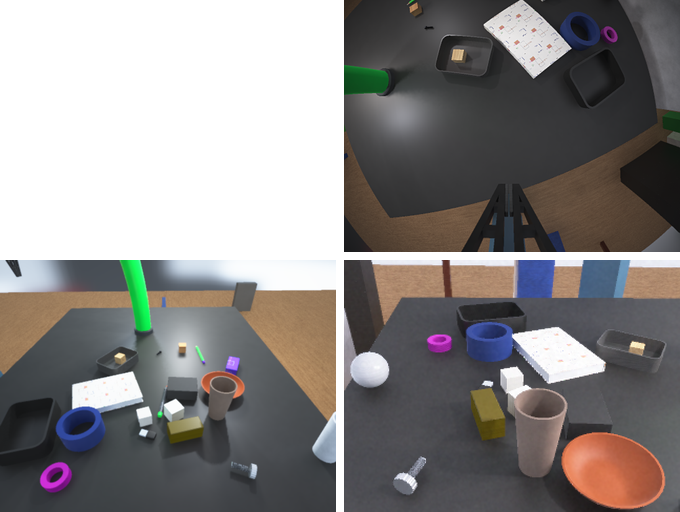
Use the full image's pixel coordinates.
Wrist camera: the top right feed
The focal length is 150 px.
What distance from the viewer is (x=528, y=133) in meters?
0.40

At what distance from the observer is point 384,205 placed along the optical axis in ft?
1.42

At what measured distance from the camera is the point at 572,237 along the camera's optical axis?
1509 mm

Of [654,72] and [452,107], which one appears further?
[654,72]

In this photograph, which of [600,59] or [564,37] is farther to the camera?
[600,59]

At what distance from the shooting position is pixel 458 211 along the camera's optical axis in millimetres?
1390

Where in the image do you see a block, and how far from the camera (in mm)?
(459,56), 331 mm

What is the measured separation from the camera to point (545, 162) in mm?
411

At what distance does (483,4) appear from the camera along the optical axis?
335 millimetres

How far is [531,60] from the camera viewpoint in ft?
1.14

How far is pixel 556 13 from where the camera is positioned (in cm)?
34.5

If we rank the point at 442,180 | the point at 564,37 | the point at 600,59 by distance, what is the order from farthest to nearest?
the point at 442,180 > the point at 600,59 > the point at 564,37

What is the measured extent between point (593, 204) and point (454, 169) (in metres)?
1.69

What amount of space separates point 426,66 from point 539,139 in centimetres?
37.3

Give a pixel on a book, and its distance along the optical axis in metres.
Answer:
(527, 37), 0.338 metres

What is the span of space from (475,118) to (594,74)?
35.1 cm

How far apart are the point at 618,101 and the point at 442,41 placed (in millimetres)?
524

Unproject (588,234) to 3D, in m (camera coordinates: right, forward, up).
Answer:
(1.050, 1.517, -1.451)

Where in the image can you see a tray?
[473,55]

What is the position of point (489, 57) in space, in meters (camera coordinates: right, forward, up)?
(-0.051, 0.331, 0.161)
